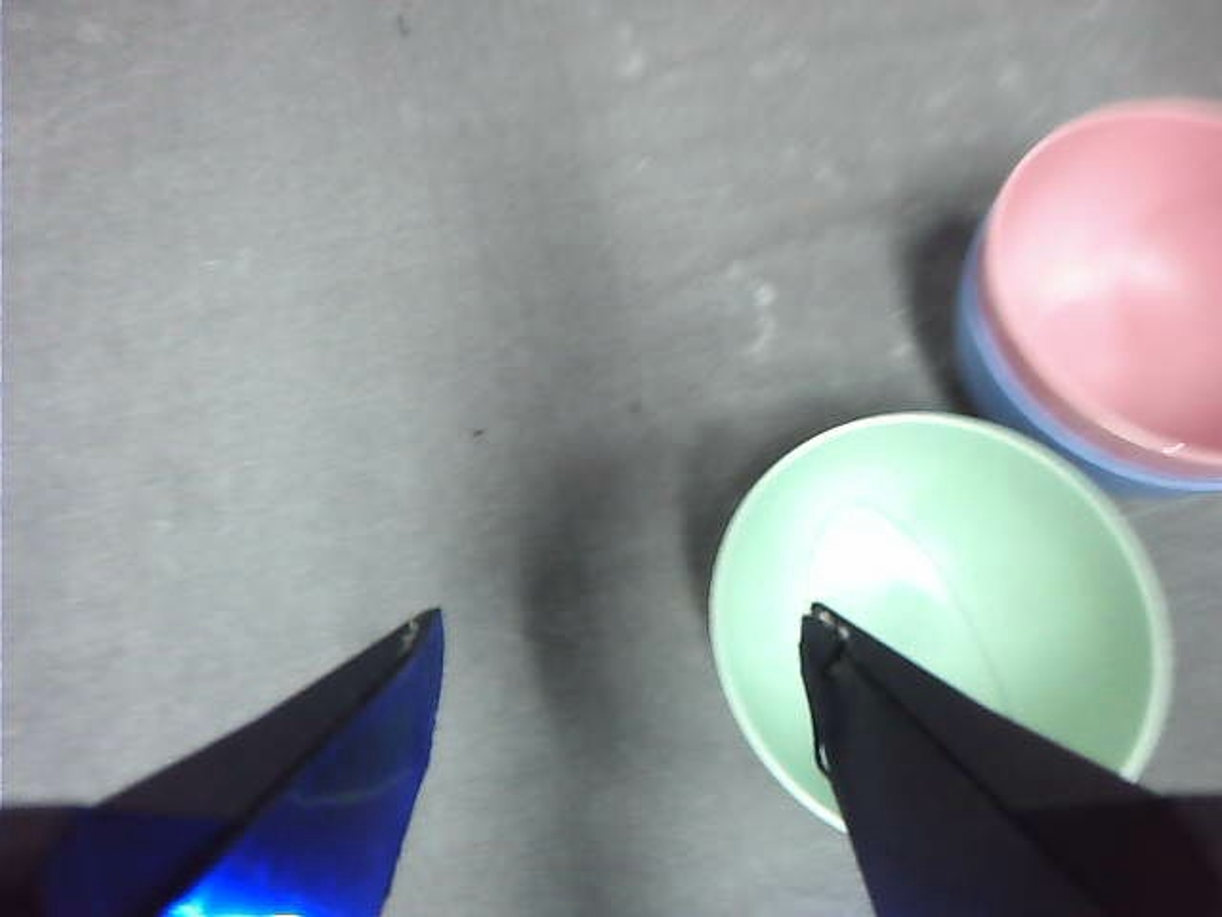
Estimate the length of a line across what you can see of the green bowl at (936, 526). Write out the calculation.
Physical size ≈ 14.5 cm
Opposite edges: (712, 647), (1151, 572)
Apparent size = √((1151 − 712)² + (647 − 572)²) = 445 px
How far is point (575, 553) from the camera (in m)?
0.384
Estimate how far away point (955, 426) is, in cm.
31.6
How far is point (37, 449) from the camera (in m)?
0.412
